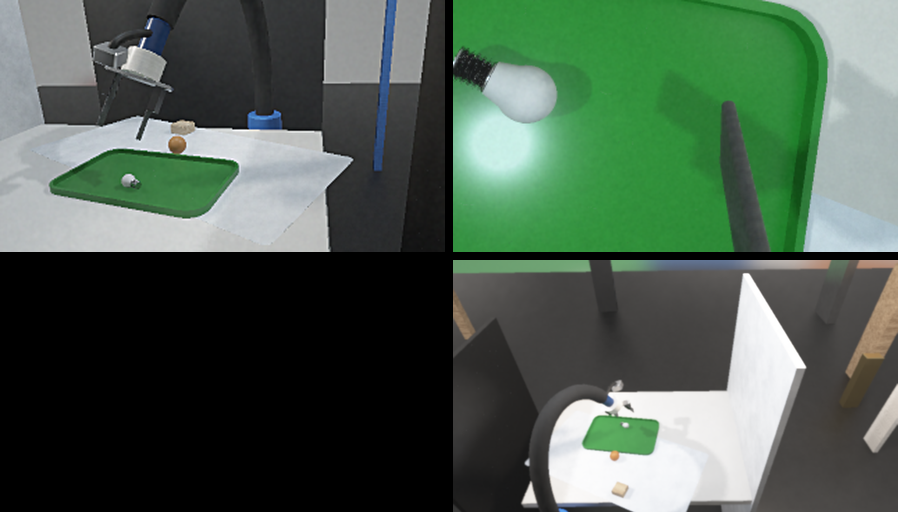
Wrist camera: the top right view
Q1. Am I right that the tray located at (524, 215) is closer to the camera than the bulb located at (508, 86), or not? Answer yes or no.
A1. No

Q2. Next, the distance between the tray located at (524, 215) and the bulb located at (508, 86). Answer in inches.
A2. Approximately 2.4 in

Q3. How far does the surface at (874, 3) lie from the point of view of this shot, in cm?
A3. Approximately 26.2 cm

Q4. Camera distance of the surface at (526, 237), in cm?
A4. Approximately 21.2 cm

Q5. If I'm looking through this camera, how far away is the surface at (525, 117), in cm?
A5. Approximately 18.7 cm

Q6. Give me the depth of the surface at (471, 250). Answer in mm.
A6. Approximately 206 mm

